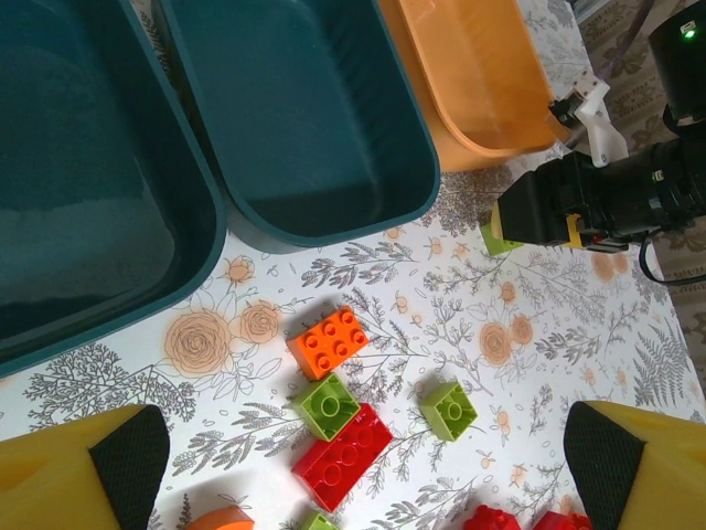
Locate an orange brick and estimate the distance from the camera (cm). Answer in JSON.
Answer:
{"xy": [328, 341], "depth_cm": 29.3}

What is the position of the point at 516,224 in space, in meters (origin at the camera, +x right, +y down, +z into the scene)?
(0.131, -0.034, 0.352)

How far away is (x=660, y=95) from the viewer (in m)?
0.619

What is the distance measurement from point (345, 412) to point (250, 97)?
0.243m

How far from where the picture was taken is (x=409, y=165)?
1.108ft

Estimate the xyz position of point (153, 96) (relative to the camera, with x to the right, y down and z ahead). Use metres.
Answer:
(-0.115, -0.096, 0.242)

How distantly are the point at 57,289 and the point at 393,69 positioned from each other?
27.2 cm

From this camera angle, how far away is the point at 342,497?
26.7 cm

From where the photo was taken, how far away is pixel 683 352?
1.817 feet

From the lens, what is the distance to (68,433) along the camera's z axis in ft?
0.250

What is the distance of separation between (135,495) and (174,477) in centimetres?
19.2

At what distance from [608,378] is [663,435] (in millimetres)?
462

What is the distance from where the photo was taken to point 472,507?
34.0 cm

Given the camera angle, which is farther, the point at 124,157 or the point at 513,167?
the point at 513,167

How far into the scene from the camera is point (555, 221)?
13.03 inches

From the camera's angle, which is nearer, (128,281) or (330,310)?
(128,281)

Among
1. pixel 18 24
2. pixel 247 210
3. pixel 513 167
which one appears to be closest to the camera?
pixel 247 210

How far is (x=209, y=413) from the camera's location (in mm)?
264
